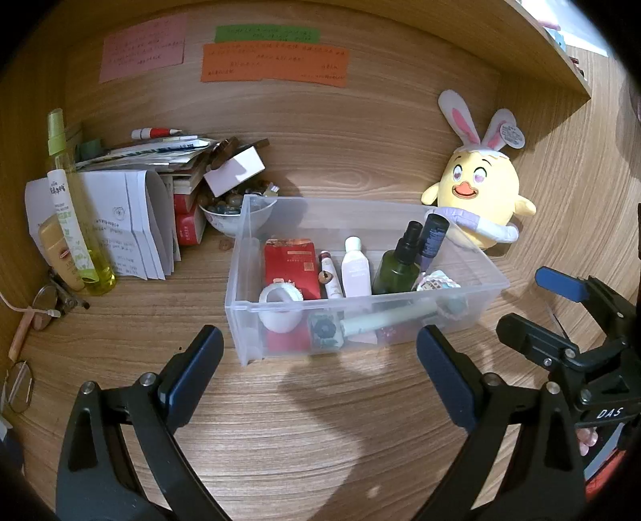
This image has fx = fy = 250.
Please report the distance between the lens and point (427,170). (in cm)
41.2 centimeters

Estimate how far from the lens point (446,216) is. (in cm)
33.7 centimeters

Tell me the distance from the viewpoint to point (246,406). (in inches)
6.2 inches

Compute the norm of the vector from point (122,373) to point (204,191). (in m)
0.235 meters

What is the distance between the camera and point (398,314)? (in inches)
7.1 inches

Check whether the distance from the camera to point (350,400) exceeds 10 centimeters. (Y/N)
Y

